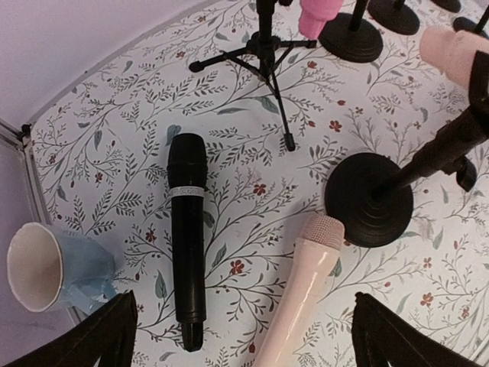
[request] Which side of the microphone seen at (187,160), right or left from the camera's view, is farther from the blue cup for a hand to reach in?
[reply] right
[request] Suppose the blue cup was the goal and the gripper had been traveling to the left as the camera sees it. Has it overshot or stopped short?
[reply] stopped short
[request] From the camera's view, to sweep the microphone away from the gripper, do you sweep to the left?
[reply] yes
